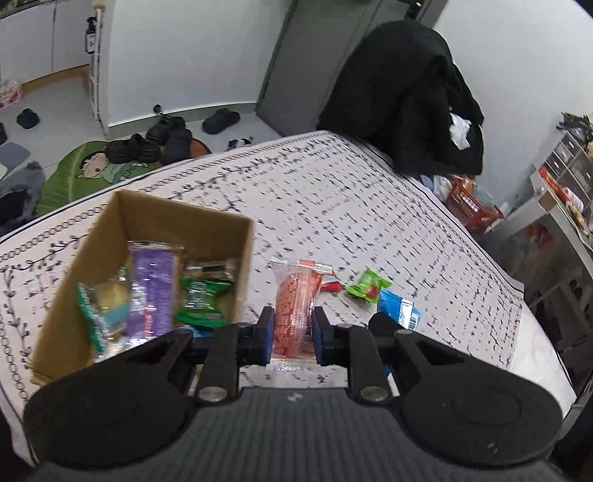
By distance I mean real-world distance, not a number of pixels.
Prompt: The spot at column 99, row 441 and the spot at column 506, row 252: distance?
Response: 1.074 m.

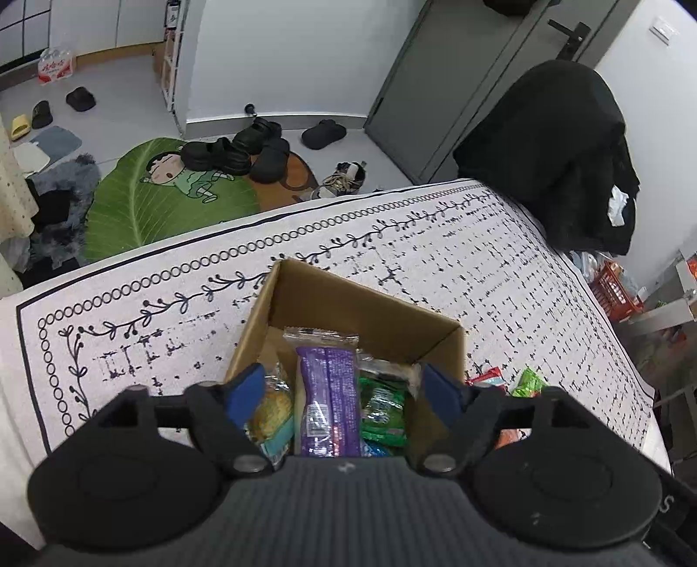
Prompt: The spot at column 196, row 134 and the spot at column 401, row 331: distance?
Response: 1.214 m.

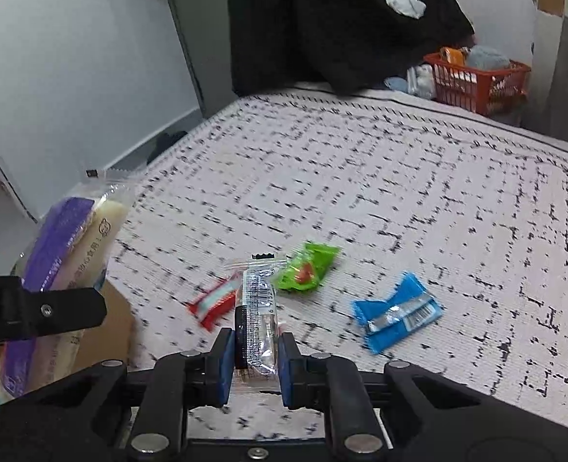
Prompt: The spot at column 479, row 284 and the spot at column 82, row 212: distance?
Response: 0.302 m.

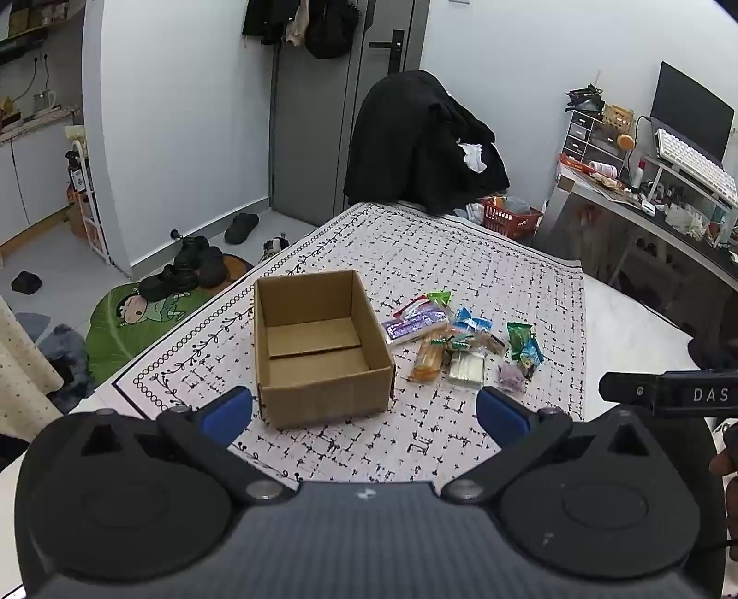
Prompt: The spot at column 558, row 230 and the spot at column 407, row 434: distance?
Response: 1.024 m.

